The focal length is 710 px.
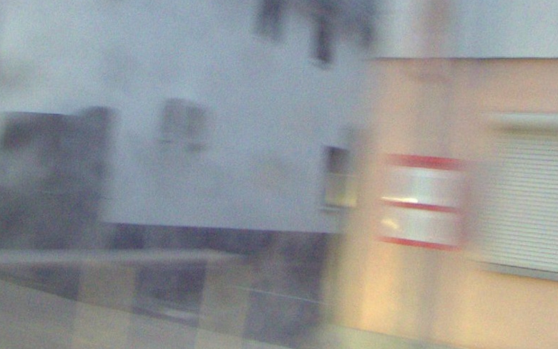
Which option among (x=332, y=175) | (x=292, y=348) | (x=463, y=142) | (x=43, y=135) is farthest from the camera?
(x=332, y=175)

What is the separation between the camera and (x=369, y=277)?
6.77 m

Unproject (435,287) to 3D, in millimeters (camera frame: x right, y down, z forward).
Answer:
(1377, 982, 6507)

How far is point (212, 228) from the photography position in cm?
1287

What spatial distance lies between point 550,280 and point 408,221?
122 centimetres

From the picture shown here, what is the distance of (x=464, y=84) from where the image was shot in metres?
6.55

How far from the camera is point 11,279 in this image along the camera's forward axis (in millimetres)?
8507

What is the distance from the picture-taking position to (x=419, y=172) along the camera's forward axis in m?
6.21

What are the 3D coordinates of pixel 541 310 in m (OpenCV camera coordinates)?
(2.15, 1.09, 6.13)

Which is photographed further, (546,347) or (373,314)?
(373,314)

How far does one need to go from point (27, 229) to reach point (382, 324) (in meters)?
4.56

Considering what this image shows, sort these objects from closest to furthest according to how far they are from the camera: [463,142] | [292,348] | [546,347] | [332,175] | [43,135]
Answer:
[546,347] → [463,142] → [43,135] → [292,348] → [332,175]

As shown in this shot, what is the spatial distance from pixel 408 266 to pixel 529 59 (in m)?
2.00

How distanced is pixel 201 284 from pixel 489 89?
7471 millimetres

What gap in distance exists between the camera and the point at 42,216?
8.52 m

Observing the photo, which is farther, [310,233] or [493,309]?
[310,233]

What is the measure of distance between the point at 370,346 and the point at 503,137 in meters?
2.14

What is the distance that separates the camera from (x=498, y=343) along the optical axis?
20.4 feet

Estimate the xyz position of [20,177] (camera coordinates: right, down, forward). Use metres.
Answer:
(-3.32, 0.04, 8.73)

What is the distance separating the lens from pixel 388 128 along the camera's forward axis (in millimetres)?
6822

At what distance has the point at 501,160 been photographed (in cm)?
637

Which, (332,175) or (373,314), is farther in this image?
(332,175)

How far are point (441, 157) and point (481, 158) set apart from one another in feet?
1.07
